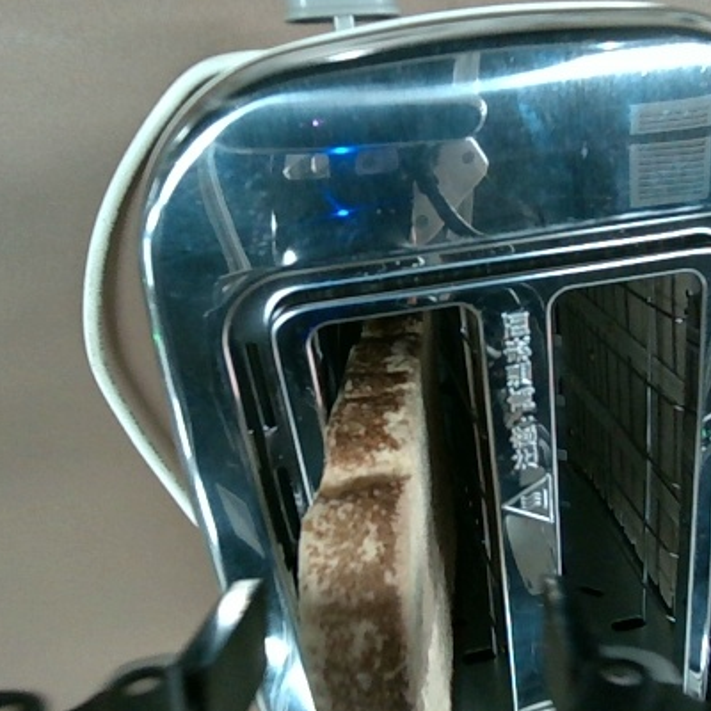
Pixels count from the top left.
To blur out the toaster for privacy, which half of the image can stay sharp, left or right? Left
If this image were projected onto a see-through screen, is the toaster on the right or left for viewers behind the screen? Left
